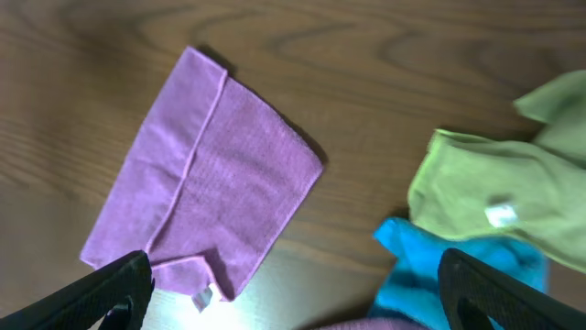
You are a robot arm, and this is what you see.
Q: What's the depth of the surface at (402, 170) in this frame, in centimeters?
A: 33.6 centimeters.
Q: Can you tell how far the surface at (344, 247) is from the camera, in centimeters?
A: 34.2 centimeters.
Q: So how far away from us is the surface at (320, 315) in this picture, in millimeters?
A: 343 millimeters.
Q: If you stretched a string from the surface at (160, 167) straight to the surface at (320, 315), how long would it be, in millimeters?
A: 268 millimeters.
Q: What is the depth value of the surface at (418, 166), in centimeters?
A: 33.3 centimeters.
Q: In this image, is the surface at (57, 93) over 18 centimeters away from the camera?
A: Yes.
